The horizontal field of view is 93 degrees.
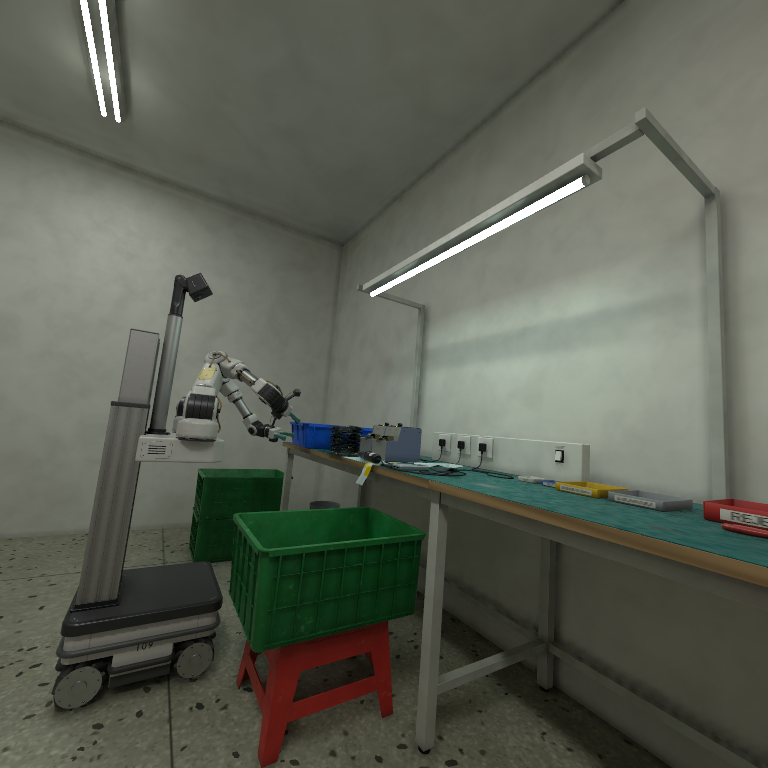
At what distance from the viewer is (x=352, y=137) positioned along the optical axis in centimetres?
228.6

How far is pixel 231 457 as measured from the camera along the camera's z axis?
9.899ft

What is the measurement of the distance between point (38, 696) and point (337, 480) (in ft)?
6.861

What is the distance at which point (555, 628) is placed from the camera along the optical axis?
53.56 inches

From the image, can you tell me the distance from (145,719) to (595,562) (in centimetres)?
149.6

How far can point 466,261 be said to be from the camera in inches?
81.32

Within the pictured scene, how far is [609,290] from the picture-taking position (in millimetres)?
1361

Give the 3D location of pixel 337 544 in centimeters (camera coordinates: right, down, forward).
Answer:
(-13.4, 46.4, 104.0)

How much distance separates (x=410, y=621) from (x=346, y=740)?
2.354 feet

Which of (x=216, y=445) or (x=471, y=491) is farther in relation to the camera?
(x=216, y=445)

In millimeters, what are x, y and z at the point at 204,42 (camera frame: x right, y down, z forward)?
(-886, -1685, 1777)

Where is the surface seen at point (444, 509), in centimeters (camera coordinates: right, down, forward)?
(18.3, 37.9, 108.8)

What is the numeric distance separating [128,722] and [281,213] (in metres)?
3.296

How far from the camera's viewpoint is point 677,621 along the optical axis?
1064mm

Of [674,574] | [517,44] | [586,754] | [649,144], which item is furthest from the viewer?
[517,44]

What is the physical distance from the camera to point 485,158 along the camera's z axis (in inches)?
80.63

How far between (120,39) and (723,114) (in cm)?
262.4

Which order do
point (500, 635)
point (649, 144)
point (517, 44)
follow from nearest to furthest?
point (649, 144) → point (500, 635) → point (517, 44)

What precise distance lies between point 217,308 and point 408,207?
1.757 m

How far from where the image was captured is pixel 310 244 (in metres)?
3.510

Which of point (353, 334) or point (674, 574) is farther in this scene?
point (353, 334)

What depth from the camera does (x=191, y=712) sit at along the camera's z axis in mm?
1080

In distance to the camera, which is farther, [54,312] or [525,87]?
[54,312]
